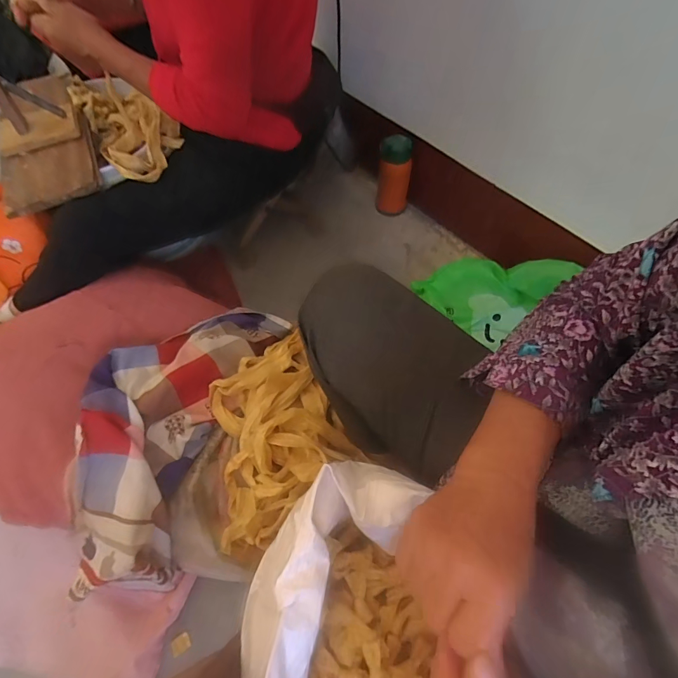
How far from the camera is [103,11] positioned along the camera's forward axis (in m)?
0.674

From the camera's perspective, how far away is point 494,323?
2.779ft

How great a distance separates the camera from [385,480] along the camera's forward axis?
1.248 feet

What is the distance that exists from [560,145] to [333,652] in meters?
0.752

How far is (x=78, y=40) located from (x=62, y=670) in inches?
39.76

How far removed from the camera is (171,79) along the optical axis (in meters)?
0.568

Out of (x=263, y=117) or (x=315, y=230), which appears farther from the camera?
(x=315, y=230)

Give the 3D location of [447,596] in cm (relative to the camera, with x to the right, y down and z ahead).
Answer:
(6.9, 16.4, 24.1)

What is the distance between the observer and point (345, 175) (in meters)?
0.930

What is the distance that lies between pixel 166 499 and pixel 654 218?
3.324ft

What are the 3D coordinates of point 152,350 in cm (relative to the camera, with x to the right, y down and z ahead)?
(-32.5, 1.9, 65.8)

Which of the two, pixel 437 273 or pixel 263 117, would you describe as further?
pixel 437 273

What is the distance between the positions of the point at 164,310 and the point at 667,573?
0.750 meters

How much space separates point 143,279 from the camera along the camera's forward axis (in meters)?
0.759

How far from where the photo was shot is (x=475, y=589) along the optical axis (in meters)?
0.230

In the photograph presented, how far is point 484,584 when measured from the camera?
22.9cm

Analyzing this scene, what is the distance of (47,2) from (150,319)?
504 millimetres

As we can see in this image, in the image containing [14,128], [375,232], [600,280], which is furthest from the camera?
[375,232]

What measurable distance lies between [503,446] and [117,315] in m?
0.672

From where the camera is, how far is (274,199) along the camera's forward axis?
0.936 metres

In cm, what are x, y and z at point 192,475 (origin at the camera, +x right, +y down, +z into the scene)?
(-22.4, 20.9, 57.9)

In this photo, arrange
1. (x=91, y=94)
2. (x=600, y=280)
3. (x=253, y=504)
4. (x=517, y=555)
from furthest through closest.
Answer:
(x=91, y=94) → (x=253, y=504) → (x=600, y=280) → (x=517, y=555)

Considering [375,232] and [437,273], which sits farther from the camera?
[375,232]
